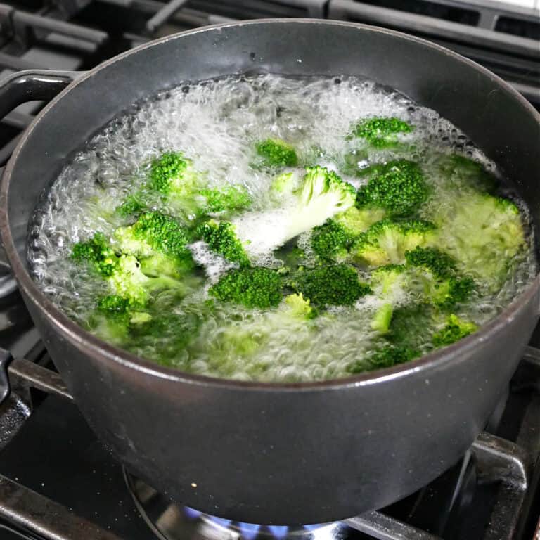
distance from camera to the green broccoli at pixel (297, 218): 50.0 cm
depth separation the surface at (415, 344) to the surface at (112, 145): 8.6 cm
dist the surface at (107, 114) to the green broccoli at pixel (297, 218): 10.8 cm
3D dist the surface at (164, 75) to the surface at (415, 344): 19.4 cm
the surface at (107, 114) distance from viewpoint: 52.4 cm
